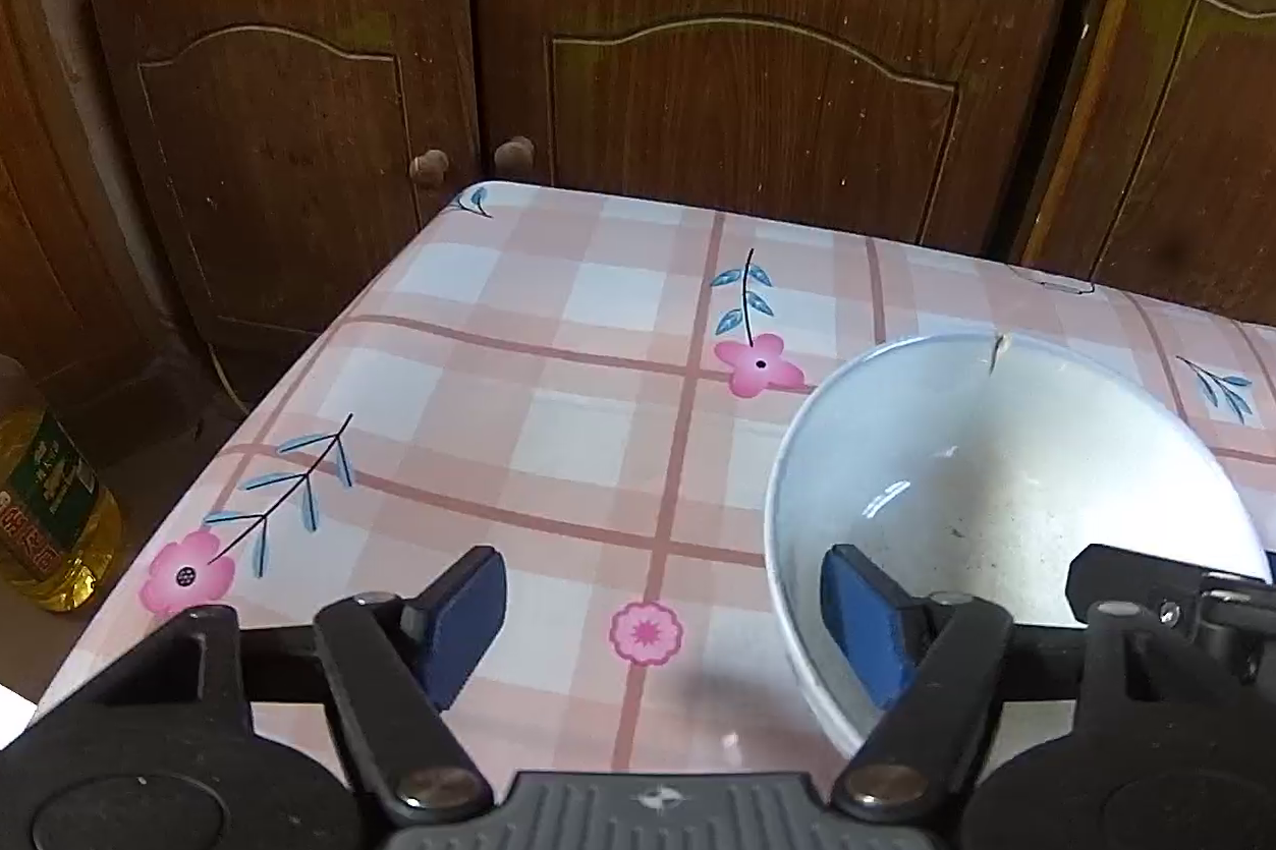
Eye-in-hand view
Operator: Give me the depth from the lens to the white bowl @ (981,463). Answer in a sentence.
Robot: I'd estimate 19.1 cm.
